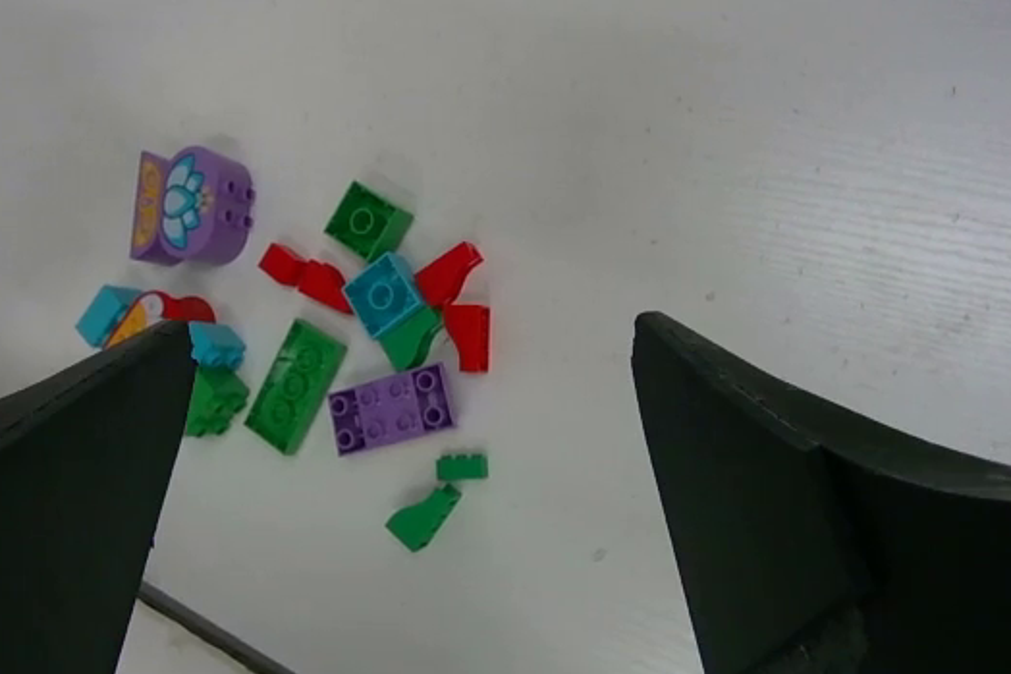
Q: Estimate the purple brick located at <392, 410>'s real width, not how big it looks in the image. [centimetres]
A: roughly 3.1 centimetres
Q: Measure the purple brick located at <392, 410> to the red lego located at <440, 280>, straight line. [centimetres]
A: Close to 6.6 centimetres.
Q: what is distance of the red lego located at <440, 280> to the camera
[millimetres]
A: Roughly 372 millimetres from the viewpoint.
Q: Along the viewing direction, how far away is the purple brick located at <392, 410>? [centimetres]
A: Maybe 36.5 centimetres.
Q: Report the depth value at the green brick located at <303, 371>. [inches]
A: That's 15.6 inches.
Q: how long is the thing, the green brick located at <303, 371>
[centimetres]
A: Looks like 6.4 centimetres.
